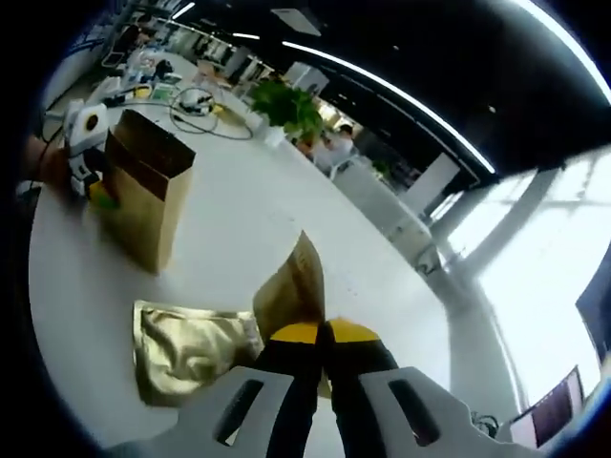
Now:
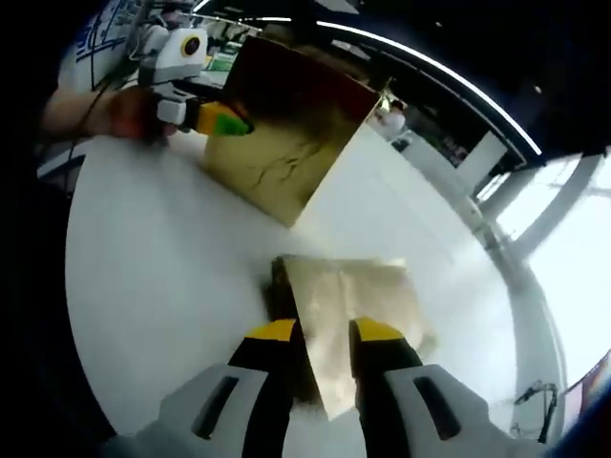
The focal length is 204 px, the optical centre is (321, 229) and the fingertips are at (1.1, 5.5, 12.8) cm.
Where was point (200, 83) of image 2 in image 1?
[102, 151]
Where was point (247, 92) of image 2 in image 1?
[115, 174]
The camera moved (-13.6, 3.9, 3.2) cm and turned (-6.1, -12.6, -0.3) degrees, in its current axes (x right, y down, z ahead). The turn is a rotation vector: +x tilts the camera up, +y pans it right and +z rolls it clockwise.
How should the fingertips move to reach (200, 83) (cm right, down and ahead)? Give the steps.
Match in image 1: (102, 151)
Lens distortion: too large to triangulate
Estimated depth ≈ 15.4 cm
Right of the camera ≈ -13.8 cm
Down from the camera ≈ -16.6 cm
From the fingertips = (right, down, depth) - fingertips = (-13.8, -16.6, 15.4) - (1.1, 5.5, 12.8) = (-14.9, -22.1, 2.6) cm
Would closing now pinch that exact spot? no
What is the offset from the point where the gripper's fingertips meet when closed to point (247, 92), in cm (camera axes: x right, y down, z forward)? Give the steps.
Match in image 1: (115, 174)
Lens distortion: too large to triangulate
Estimated depth ≈ 13.4 cm
Right of the camera ≈ -6.2 cm
Down from the camera ≈ -11.6 cm
From the fingertips = (right, down, depth) - fingertips = (-6.2, -11.6, 13.4) - (1.1, 5.5, 12.8) = (-7.3, -17.1, 0.6) cm
Would closing now pinch that exact spot? no
